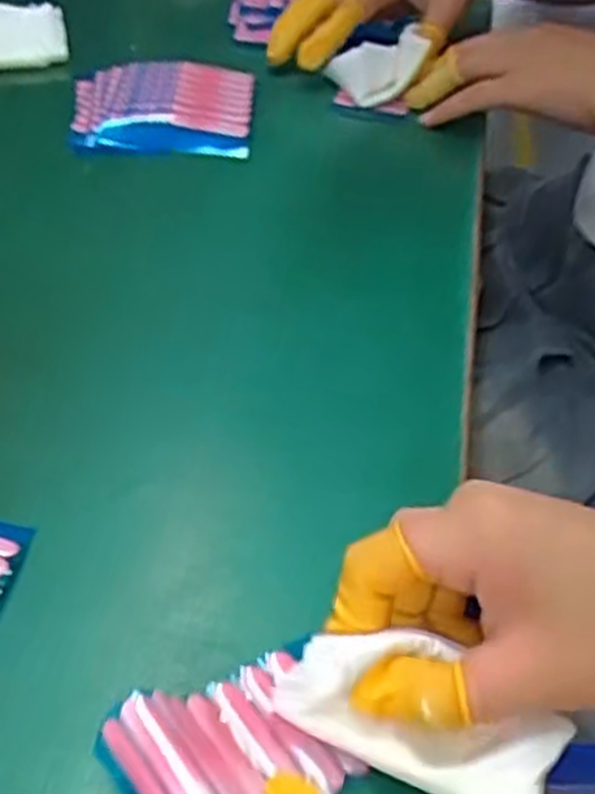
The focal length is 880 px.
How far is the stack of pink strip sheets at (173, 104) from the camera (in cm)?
58.0
